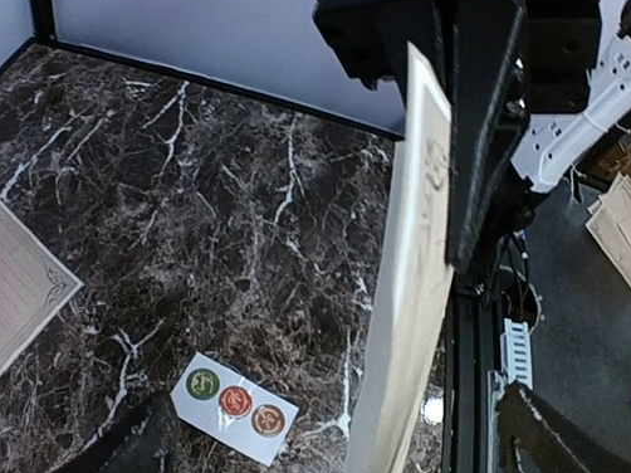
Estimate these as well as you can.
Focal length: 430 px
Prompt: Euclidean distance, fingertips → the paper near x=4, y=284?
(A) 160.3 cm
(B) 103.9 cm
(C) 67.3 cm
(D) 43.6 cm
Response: (D) 43.6 cm

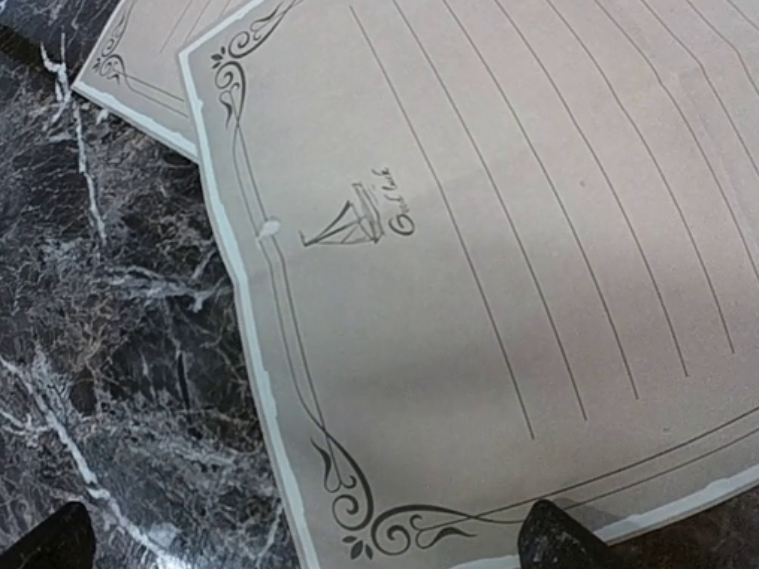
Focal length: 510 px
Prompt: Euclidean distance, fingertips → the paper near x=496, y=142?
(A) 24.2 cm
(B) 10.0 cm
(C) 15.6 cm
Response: (B) 10.0 cm

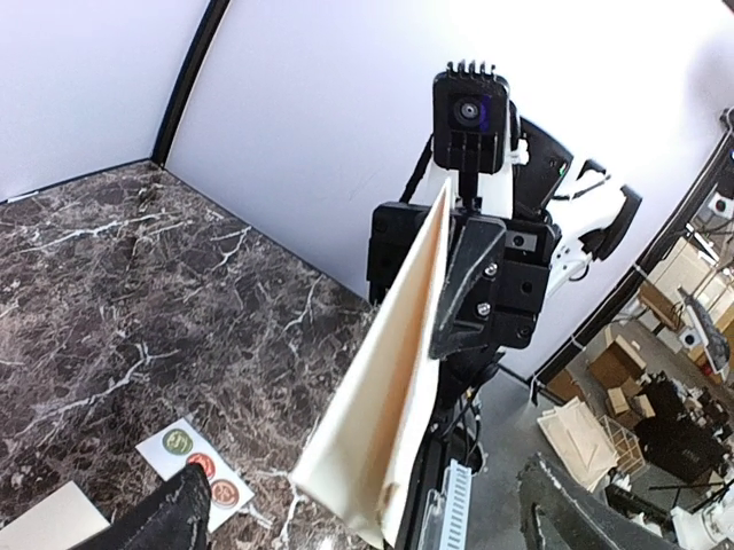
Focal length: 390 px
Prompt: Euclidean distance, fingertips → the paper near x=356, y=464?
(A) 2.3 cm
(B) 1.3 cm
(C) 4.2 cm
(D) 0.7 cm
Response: (A) 2.3 cm

